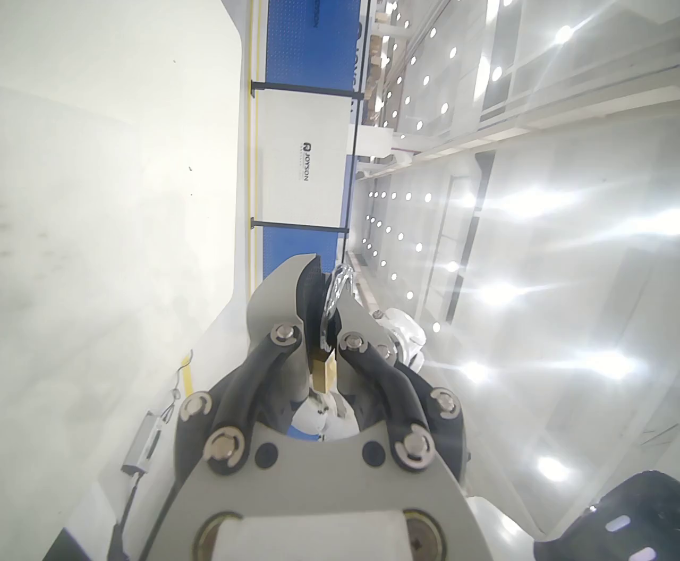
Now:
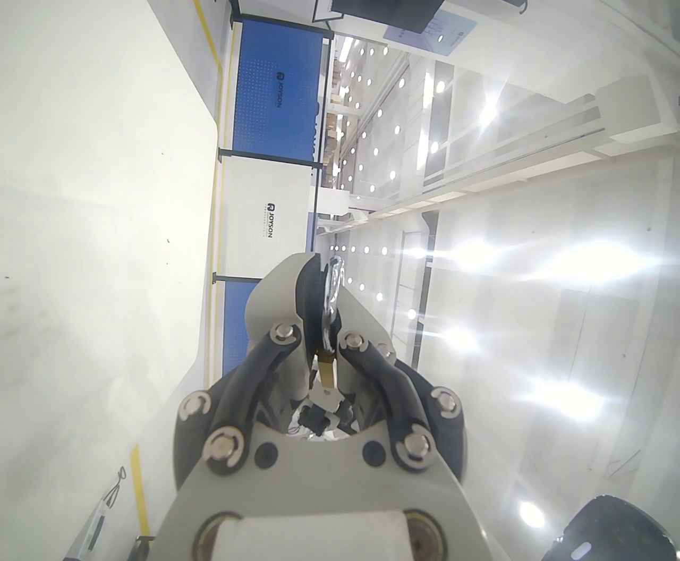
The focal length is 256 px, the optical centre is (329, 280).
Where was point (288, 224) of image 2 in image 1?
[325, 166]
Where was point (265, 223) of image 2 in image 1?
[301, 165]
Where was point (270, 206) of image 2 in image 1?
[306, 146]
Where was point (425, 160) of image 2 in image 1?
[485, 90]
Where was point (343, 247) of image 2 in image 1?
[383, 194]
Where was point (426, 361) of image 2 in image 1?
[462, 317]
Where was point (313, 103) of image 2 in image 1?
[355, 23]
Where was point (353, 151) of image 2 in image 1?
[399, 80]
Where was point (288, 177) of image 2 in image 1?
[325, 112]
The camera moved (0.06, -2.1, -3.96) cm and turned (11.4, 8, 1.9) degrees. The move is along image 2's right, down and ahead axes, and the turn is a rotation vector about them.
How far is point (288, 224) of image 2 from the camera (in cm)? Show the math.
Match in image 1: (325, 166)
Lens distortion: small
With the camera's turn undone = (325, 166) rotated by (-11.4, -8, -1.9) degrees = (287, 223)
Shift in x = 287 − 288 = -1 px, too small to triangulate
Depth by eye ≈ 311.9 cm
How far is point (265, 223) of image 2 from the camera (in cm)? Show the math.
Match in image 1: (301, 165)
Lens distortion: small
With the camera's turn undone = (301, 165) rotated by (-11.4, -8, -1.9) degrees = (264, 221)
Shift in y = 221 − 223 = -2 px, too small to triangulate
Depth by eye ≈ 307.7 cm
